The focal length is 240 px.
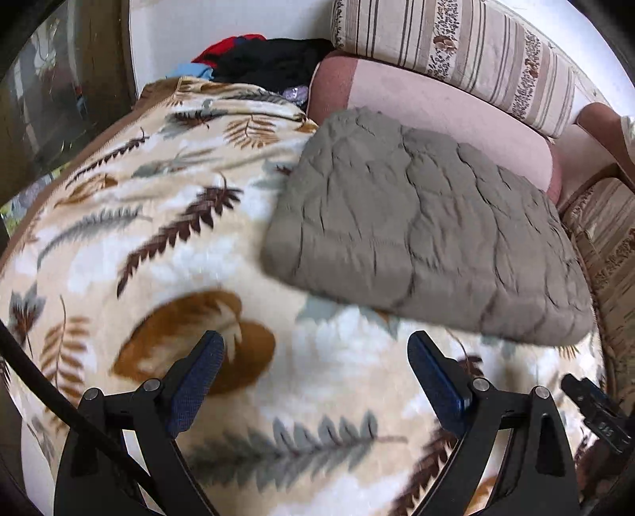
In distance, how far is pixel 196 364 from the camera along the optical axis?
8.1 cm

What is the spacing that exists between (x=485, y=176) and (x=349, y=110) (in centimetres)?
22.9

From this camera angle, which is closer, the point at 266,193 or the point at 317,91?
the point at 266,193

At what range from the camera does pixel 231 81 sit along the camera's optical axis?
1.632 feet

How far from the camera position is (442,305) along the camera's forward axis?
0.20 metres

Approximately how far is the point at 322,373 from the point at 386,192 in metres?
0.18

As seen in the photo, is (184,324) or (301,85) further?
(301,85)

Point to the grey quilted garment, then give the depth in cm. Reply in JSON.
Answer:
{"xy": [429, 234], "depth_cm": 19.4}

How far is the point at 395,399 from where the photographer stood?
200mm

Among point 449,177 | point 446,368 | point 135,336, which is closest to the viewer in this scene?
point 446,368

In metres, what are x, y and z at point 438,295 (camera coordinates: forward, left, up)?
(0.187, -0.104, -0.026)

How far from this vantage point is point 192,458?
0.451 ft

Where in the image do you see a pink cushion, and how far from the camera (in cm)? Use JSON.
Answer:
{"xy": [448, 106], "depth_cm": 42.9}

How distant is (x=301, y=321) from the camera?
0.785 feet

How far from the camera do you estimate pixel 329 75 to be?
45.7 cm

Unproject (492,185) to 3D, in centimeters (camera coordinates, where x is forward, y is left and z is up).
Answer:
(25.4, -23.8, 10.8)

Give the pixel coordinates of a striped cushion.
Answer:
[456,52]

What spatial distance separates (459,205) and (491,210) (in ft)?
0.16

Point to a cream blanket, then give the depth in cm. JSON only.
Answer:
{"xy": [166, 246], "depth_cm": 25.6}

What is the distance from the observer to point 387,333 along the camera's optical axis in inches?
9.58

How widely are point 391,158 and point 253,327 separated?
23.9cm
